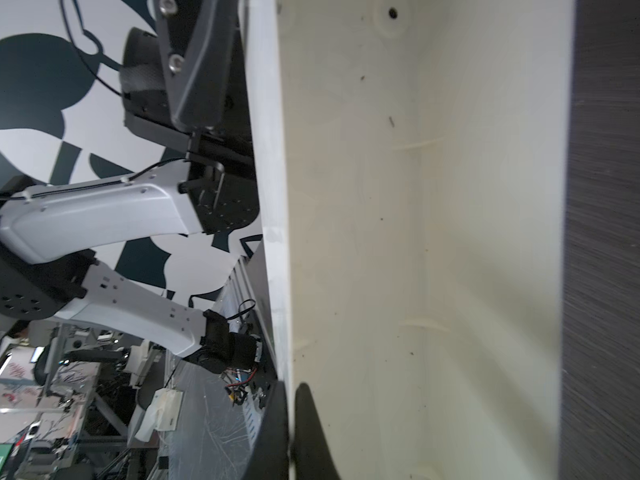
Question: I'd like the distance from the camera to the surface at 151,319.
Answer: I'd estimate 37.5 centimeters.

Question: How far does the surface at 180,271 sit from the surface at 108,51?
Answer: The distance is about 47.9 centimeters.

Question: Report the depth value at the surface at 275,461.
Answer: The surface at 275,461 sits about 6.0 centimeters away.

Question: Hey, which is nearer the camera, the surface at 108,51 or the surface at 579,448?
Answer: That's the surface at 579,448.

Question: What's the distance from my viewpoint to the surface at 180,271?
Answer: Roughly 72.6 centimeters.

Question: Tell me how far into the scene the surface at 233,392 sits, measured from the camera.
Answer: The surface at 233,392 sits about 55.7 centimeters away.

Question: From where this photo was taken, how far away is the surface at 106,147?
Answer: It's 56.0 centimeters away.

